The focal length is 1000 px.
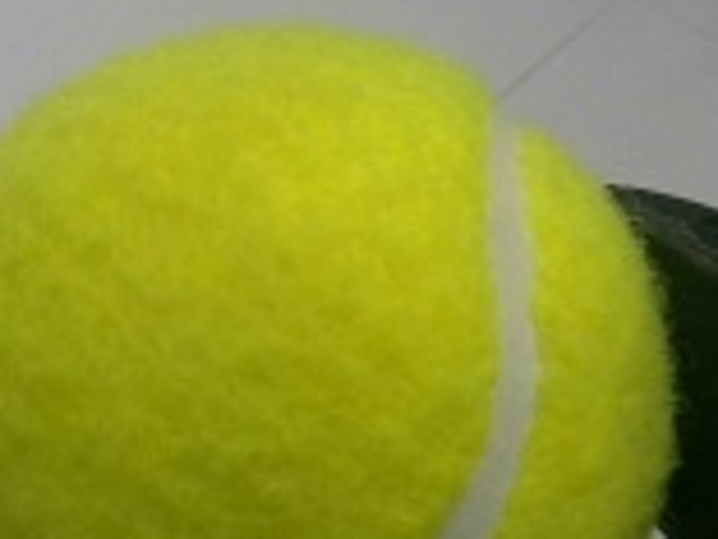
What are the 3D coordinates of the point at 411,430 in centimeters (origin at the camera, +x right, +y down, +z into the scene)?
(0.4, 1.2, 7.2)

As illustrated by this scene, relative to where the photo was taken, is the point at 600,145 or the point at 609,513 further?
the point at 600,145

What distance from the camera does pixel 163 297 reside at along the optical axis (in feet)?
0.237

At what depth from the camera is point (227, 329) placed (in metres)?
0.071

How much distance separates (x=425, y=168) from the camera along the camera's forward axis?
0.079 meters

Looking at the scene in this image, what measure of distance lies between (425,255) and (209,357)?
1.7cm

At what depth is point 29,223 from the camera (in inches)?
3.05

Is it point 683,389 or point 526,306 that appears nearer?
point 526,306

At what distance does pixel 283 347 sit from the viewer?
0.071 meters

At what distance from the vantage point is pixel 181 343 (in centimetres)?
7.1

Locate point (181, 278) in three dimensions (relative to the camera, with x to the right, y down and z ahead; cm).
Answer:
(-1.3, 0.1, 7.2)

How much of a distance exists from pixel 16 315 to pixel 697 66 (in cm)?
27.6

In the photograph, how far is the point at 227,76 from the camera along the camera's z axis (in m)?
0.082

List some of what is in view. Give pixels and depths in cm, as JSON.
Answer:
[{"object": "ball", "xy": [283, 412], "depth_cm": 7.1}]

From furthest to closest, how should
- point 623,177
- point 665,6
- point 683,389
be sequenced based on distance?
point 665,6 > point 623,177 > point 683,389

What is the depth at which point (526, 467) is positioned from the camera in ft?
0.247

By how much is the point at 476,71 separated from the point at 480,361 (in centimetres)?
22.8
